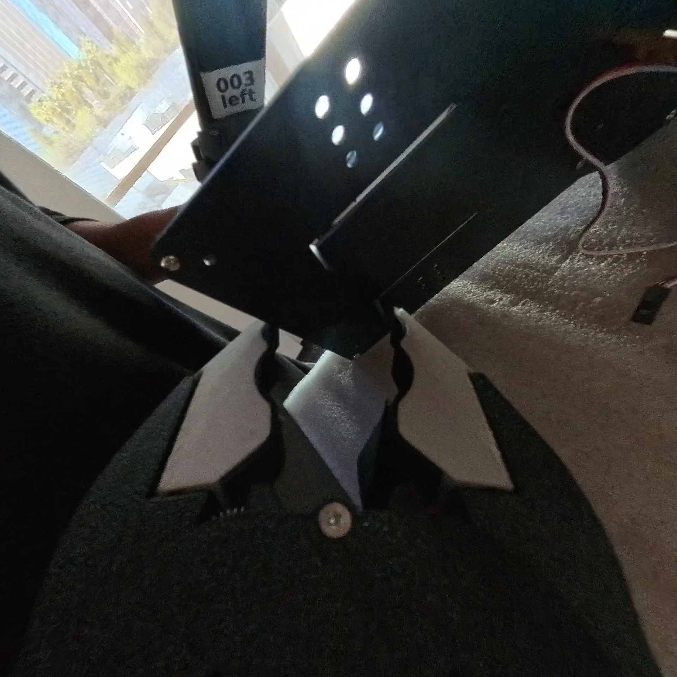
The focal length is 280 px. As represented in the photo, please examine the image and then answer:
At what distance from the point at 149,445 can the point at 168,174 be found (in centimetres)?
168.5

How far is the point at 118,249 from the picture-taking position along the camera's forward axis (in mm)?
285

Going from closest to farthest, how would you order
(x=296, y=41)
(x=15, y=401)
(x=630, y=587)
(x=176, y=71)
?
(x=630, y=587) → (x=15, y=401) → (x=176, y=71) → (x=296, y=41)

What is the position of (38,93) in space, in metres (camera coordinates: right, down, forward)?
(-1.065, -0.869, 1.010)

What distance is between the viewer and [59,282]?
187 millimetres

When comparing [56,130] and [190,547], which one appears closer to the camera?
[190,547]

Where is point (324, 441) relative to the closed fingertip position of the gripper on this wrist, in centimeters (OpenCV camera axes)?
(-0.8, 7.7, 1.6)

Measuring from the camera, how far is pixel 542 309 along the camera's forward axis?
135 mm

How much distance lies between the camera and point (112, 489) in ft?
0.198

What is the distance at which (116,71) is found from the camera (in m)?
1.095

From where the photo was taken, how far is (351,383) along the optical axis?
0.581ft

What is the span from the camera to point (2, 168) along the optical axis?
0.847m

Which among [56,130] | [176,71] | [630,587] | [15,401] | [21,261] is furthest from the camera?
[176,71]

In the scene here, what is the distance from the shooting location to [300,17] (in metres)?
1.510

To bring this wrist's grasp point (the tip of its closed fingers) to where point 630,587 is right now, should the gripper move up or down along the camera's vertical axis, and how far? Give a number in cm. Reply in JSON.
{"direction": "down", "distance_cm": 9.0}

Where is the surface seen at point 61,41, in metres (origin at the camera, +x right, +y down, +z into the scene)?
(-0.970, -1.039, 0.993)

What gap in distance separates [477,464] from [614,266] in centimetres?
12.8

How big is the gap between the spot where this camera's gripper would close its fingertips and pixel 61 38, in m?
1.642

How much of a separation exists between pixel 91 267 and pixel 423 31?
0.816 feet

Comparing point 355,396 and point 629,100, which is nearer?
point 629,100

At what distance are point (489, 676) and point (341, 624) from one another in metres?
0.020

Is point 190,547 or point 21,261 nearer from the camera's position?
point 190,547

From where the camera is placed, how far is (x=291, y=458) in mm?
177

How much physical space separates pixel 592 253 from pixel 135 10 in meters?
1.730

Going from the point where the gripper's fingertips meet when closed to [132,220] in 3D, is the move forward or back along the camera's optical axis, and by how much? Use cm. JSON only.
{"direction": "forward", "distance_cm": 13.5}

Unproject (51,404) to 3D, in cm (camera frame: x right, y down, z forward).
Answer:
(-15.6, 3.6, 15.4)

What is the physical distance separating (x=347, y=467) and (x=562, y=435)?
0.098m
